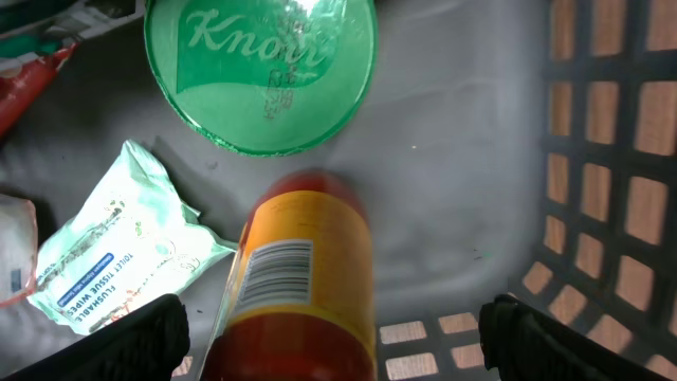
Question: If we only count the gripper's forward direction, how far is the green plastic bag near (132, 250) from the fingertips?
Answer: ~0.077 metres

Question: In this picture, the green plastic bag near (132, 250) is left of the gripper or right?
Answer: left

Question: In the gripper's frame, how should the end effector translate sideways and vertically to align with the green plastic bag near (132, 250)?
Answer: 0.109 metres to the left and 0.035 metres down

